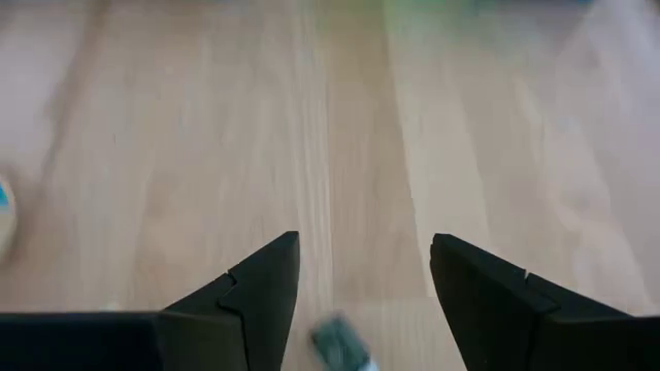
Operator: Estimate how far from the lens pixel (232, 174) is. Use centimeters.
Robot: 17.8 cm
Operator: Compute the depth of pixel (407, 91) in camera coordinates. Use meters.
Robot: 0.225 m
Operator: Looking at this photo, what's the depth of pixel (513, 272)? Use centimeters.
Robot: 7.4 cm
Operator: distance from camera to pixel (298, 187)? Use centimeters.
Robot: 18.2 cm
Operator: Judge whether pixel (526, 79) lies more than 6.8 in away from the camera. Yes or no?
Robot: yes
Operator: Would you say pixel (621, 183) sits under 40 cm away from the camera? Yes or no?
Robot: yes
